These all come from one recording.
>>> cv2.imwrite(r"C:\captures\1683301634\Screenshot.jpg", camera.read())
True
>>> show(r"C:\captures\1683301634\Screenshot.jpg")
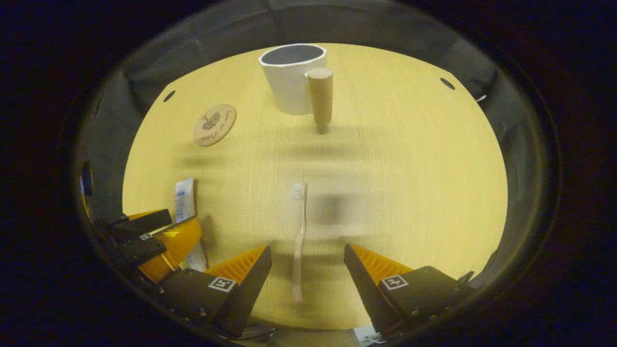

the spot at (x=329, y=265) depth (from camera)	158 millimetres.
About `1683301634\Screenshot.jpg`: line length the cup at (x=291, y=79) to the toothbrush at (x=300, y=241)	209 millimetres.
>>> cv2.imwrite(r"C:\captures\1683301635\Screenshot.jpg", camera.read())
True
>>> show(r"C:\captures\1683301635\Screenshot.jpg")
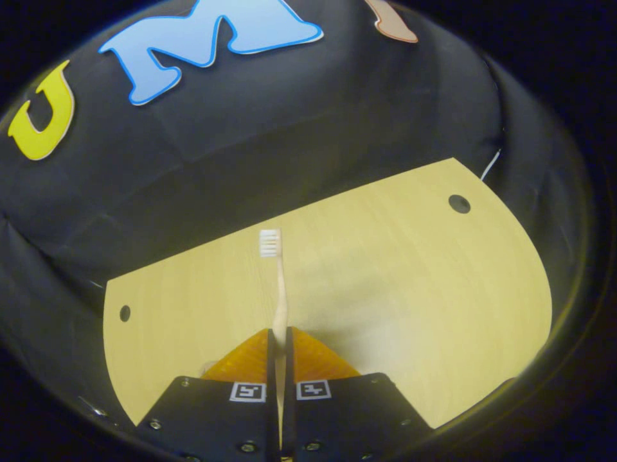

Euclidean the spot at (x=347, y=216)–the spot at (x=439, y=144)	474 millimetres.
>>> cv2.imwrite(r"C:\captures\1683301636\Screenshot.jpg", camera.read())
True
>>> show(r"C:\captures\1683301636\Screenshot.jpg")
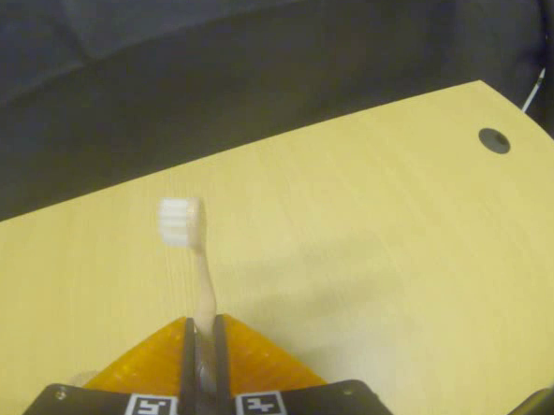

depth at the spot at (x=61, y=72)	317 millimetres.
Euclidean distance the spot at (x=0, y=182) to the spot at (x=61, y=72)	307 millimetres.
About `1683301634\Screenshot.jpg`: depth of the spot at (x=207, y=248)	166 millimetres.
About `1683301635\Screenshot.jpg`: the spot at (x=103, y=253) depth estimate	459 millimetres.
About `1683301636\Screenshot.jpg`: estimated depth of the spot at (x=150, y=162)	498 millimetres.
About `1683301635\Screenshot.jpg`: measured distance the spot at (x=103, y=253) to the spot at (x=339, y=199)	815 millimetres.
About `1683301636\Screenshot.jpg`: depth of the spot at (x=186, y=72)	387 millimetres.
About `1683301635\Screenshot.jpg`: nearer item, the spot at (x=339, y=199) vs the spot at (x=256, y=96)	The spot at (x=256, y=96).
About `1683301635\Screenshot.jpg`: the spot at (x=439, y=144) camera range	524 millimetres.
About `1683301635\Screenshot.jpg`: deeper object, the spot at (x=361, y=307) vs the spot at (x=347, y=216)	The spot at (x=347, y=216).
